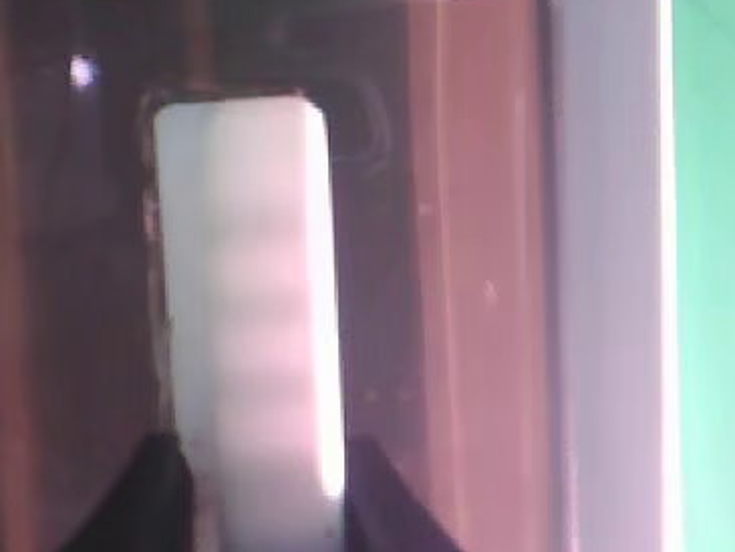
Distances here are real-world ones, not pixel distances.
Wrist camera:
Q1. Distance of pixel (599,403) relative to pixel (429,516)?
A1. Straight line: 5 centimeters.

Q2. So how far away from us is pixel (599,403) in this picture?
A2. Pixel (599,403) sits about 14 centimeters away.

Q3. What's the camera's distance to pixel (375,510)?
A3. Roughly 10 centimeters from the viewpoint.

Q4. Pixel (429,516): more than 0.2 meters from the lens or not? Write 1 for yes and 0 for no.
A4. 0

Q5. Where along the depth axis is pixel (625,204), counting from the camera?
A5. 13 centimeters or so.

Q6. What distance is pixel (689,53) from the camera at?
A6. Close to 35 centimeters.

